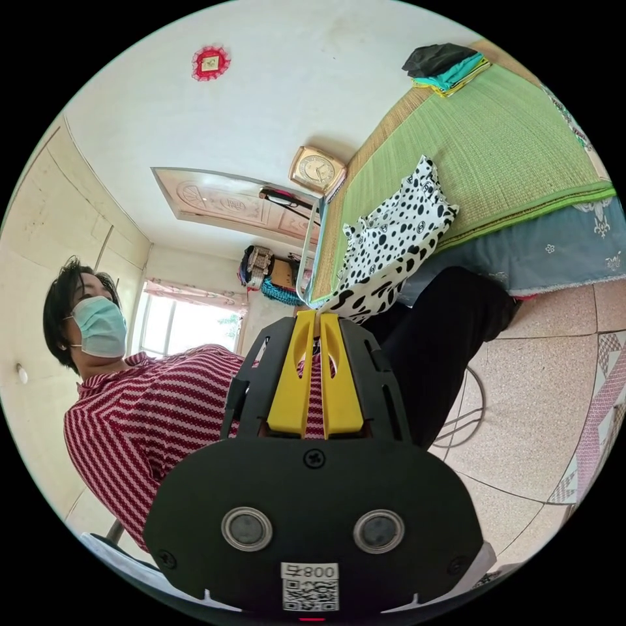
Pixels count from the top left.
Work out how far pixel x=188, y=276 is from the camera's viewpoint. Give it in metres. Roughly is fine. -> 2.15
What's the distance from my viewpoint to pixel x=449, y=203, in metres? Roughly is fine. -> 0.24
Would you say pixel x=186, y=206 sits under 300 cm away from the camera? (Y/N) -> Y
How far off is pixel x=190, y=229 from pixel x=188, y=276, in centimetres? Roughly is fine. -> 73
